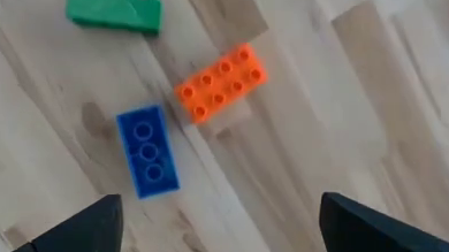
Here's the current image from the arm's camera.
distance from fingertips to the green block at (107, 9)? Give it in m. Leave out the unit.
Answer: 0.199
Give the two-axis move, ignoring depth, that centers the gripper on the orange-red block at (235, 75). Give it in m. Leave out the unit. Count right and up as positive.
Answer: (0.023, 0.007)
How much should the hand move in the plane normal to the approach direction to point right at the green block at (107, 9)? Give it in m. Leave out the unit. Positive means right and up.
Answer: (-0.068, 0.053)
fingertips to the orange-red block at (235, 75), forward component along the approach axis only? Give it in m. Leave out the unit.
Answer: 0.181
